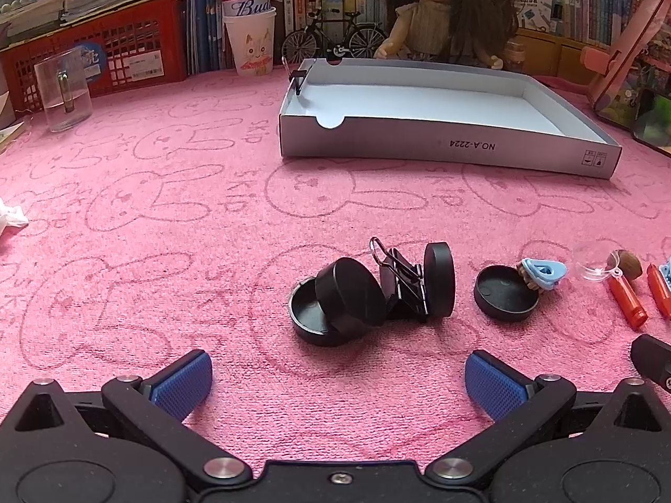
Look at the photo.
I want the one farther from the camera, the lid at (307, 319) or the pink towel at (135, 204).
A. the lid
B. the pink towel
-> B
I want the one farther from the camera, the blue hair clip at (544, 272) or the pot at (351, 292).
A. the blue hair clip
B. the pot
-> A
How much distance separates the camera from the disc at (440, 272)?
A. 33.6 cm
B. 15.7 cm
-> B
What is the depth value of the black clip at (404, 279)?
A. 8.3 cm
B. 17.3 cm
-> B
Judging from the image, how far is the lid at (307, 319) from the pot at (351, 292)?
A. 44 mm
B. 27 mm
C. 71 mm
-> B
